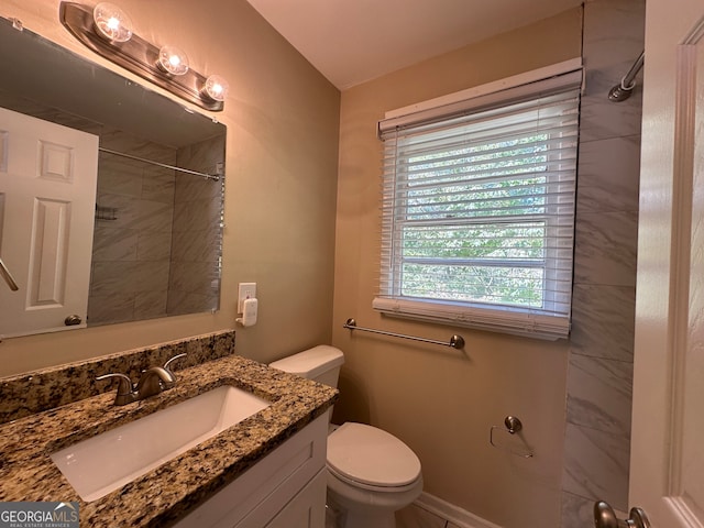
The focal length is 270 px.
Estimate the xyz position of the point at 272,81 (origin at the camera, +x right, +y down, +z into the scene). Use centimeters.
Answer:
(-39, -89, 133)

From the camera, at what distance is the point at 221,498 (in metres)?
0.55

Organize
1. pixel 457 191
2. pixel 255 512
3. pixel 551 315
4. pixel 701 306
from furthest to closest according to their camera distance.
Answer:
pixel 457 191, pixel 551 315, pixel 255 512, pixel 701 306

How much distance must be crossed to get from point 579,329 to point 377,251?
1.00 metres

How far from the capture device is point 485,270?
4.37 feet

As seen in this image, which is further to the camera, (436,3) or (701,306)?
(436,3)

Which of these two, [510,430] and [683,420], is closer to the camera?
[683,420]

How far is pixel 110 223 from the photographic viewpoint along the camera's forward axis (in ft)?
2.76

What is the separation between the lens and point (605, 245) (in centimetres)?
110

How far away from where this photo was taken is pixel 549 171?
1183 mm

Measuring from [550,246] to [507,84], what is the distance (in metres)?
0.77

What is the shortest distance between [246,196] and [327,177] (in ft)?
2.04

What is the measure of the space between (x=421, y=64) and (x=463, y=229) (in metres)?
0.95

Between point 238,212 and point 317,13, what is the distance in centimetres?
99

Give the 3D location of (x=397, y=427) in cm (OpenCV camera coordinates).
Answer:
(26, 94, 155)

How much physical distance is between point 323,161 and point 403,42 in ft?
2.36

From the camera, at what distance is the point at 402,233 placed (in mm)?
1554

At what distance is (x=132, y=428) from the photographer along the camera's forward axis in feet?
2.39

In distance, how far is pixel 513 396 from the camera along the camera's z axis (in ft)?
4.11

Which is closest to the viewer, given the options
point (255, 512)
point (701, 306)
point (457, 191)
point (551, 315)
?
point (701, 306)

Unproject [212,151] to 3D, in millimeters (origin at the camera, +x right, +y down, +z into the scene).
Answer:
(-560, -454, 1091)

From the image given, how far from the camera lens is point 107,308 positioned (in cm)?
84

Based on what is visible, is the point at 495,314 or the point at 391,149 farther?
the point at 391,149
